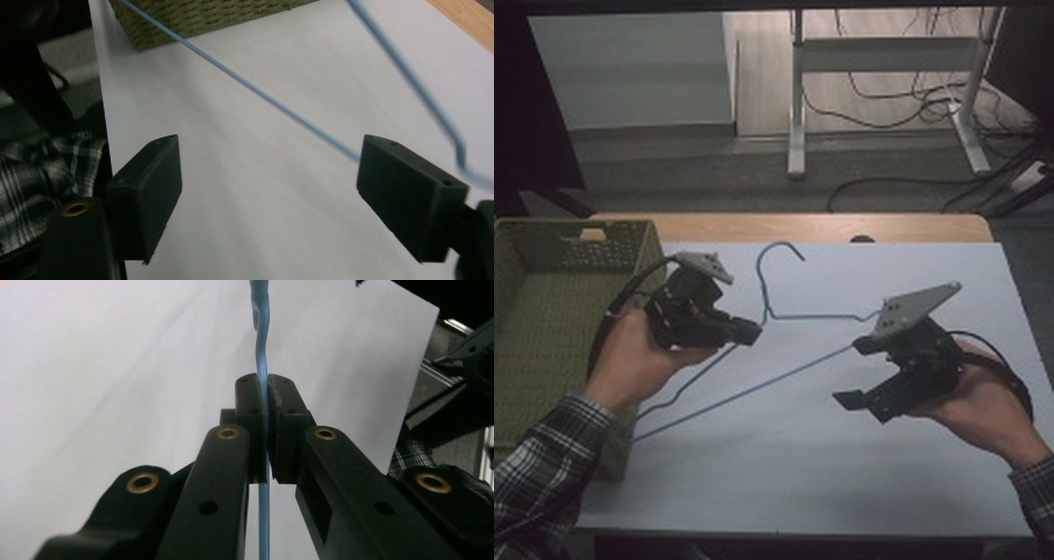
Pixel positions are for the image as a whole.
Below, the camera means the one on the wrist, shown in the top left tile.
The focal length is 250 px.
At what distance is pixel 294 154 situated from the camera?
0.923ft

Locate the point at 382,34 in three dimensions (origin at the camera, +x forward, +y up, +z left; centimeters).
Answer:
(35.8, 15.0, -19.2)

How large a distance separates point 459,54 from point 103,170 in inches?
19.55

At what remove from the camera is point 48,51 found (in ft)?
3.977

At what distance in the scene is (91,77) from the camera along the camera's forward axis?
3.717 ft

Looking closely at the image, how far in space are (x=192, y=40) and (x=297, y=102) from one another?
0.178 metres

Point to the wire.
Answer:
(262, 97)

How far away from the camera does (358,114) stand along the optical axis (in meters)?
0.301

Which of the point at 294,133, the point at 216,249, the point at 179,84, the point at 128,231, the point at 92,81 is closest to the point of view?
the point at 128,231

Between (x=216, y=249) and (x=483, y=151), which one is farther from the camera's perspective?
(x=483, y=151)

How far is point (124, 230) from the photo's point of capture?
0.068 m

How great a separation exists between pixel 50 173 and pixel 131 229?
1.154 ft

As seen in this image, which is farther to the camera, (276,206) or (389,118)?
(389,118)

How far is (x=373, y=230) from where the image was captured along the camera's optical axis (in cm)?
24.3

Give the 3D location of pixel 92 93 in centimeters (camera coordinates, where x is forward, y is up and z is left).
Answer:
(109.3, 19.9, 66.8)

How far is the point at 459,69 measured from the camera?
326mm

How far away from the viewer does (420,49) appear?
34.3 centimetres

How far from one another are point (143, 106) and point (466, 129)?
15.02 inches
